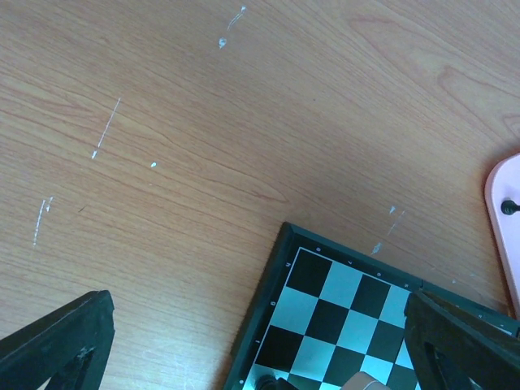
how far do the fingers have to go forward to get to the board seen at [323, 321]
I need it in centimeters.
12 centimeters
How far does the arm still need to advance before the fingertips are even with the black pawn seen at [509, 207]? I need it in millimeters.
220 millimeters
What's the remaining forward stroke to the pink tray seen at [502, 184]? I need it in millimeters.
232 millimeters
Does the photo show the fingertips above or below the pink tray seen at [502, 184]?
below
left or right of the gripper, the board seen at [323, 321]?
right
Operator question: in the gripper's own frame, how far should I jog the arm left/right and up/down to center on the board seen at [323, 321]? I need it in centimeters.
right 5 centimeters / down 13 centimeters
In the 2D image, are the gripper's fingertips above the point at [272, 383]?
yes
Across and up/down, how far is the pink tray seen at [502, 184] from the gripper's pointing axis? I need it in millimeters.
right 253 millimeters / down 55 millimeters
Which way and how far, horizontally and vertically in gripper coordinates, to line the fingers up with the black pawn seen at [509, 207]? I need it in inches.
right 10 inches / down 3 inches
